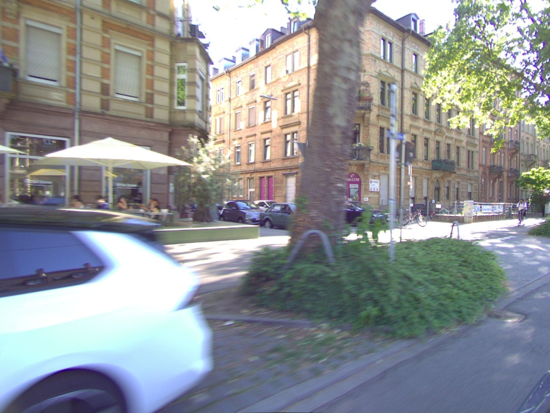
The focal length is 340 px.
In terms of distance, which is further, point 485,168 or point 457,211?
point 485,168

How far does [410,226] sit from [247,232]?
36.2 ft

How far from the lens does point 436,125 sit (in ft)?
104

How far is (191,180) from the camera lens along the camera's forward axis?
1173 cm

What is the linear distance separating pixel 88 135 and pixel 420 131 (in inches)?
1029

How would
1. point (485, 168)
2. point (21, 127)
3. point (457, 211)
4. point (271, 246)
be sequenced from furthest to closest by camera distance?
point (485, 168) → point (457, 211) → point (21, 127) → point (271, 246)

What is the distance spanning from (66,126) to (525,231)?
68.1 feet

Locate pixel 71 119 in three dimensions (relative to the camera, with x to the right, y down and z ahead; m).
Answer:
(-7.83, -3.23, 13.37)

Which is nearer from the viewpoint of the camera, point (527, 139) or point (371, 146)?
point (371, 146)

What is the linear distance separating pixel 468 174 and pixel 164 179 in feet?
109

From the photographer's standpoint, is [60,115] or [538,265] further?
[60,115]

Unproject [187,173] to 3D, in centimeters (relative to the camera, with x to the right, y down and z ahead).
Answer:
(-298, -106, 1166)

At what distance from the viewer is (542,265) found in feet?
26.5

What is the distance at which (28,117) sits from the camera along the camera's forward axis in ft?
41.2

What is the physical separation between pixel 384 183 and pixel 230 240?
19599mm

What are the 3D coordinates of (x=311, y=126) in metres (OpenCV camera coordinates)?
(0.53, -1.09, 4.84)

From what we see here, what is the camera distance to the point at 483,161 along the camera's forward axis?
39.3 meters

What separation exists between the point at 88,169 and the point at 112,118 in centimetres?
219

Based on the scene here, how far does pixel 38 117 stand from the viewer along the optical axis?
12.7 metres

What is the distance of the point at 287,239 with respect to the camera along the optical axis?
520cm

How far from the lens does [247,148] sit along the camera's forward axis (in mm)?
35201

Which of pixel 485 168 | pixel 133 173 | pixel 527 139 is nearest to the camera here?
pixel 133 173

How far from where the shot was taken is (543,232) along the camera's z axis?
48.6 ft
